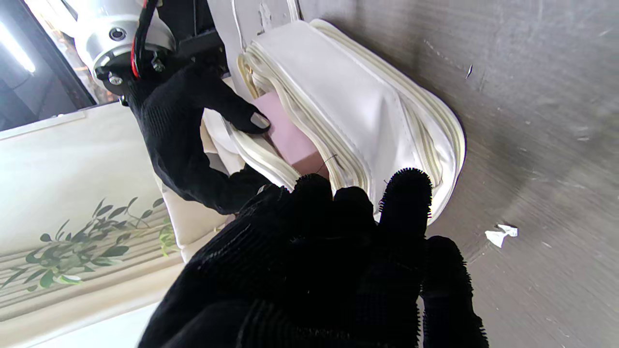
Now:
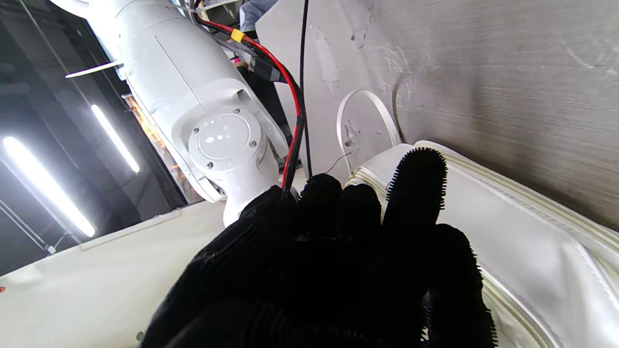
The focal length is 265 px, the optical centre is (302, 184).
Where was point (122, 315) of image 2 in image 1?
[21, 219]
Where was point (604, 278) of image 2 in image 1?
[406, 119]
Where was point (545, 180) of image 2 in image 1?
[391, 46]
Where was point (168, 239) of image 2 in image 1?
[71, 142]
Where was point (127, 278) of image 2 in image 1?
[23, 182]
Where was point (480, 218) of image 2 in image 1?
[337, 79]
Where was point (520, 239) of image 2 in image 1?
[359, 94]
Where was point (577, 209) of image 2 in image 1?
[407, 71]
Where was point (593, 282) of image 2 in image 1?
[399, 123]
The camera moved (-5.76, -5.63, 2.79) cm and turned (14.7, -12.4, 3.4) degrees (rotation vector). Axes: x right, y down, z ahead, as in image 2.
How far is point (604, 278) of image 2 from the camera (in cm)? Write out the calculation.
In image 1: (406, 119)
Lens distortion: too large to triangulate
Depth ≈ 14.1 cm
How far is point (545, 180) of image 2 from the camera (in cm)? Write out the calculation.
In image 1: (391, 46)
Lens distortion: small
Without the rotation = (391, 46) rotated by (-14.7, 12.4, -3.4) degrees = (441, 109)
Parallax in x = 441 - 545 = -104 px
Pixels from centre = 441 - 302 = 139 px
Depth = (focal length * move right - pixels from centre * move ahead) / parallax = (265 * (-5.76) - 139 * 2.79) / (-104) = (-1526.4 - 387.81) / (-104) = -1914.21 / (-104) = 18.4 cm
